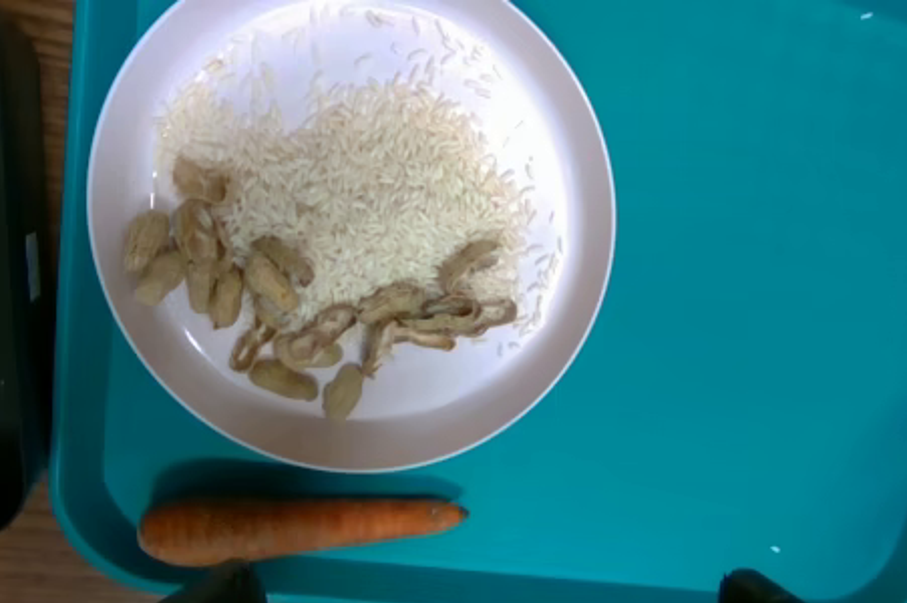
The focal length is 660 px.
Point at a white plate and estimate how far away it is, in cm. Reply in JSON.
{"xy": [443, 400], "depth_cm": 27.4}
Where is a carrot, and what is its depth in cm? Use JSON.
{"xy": [198, 533], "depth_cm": 25.2}
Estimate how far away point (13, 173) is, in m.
0.211
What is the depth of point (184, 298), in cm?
24.2
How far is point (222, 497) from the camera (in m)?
0.266
